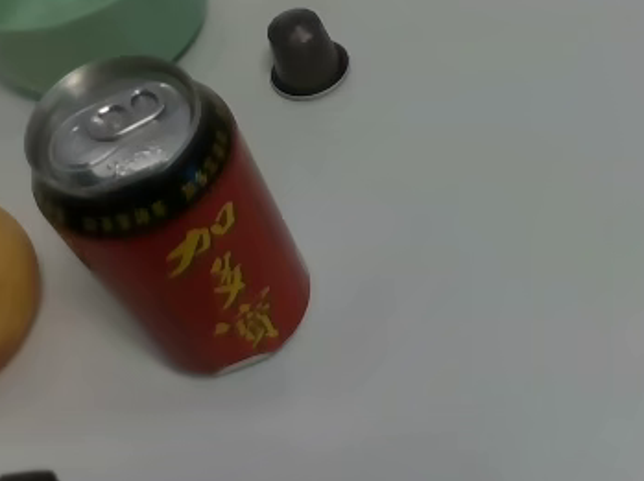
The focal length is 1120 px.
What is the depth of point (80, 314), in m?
0.44
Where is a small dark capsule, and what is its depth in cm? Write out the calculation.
Location: (307, 52)
Endpoints: (304, 7), (312, 97)
Span in the image = √((312 - 304)² + (97 - 7)²) = 90 px
Real span ≈ 3.9 cm
Distance = focal length × real span / span in the image = 1120 × 3.9 / 90 = 48.5 cm
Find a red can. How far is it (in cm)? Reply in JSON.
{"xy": [174, 222], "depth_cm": 34.4}
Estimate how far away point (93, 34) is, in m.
0.48
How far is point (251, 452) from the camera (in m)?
0.40
